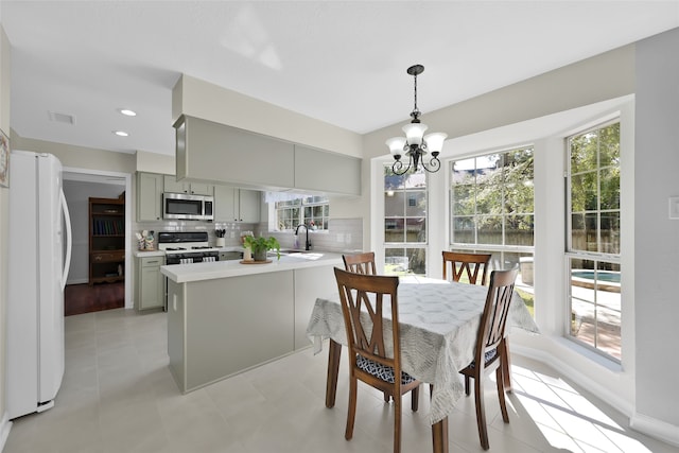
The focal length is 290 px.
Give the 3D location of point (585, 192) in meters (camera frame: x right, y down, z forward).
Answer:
(2.04, -0.28, 2.39)

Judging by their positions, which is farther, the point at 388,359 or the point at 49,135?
the point at 49,135

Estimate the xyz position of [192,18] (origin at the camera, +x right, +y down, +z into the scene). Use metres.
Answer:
(-0.82, -1.16, 1.61)

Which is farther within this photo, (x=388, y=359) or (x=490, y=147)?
(x=490, y=147)

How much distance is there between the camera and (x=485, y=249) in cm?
308

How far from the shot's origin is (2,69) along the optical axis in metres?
1.70

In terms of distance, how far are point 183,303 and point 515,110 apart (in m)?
3.01

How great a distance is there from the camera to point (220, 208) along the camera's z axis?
5039 mm

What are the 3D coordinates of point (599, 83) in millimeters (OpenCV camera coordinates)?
(1739, -956, 1924)

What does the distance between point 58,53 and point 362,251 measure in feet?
10.1

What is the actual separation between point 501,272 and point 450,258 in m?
1.18

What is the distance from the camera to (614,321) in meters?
2.18

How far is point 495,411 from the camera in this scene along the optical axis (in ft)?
6.36

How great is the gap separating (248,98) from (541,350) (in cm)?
353

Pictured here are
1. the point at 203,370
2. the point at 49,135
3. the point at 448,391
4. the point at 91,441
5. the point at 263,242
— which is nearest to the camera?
the point at 448,391

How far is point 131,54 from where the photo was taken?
1938mm

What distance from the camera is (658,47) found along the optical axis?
1719mm

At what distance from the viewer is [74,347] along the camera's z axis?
9.74ft

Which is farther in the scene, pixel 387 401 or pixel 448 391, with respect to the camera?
pixel 387 401

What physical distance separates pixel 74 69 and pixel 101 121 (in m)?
1.17

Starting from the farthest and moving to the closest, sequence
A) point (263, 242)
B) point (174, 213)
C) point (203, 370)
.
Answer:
point (174, 213) → point (263, 242) → point (203, 370)

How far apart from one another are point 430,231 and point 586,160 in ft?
5.03

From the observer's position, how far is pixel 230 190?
5137mm
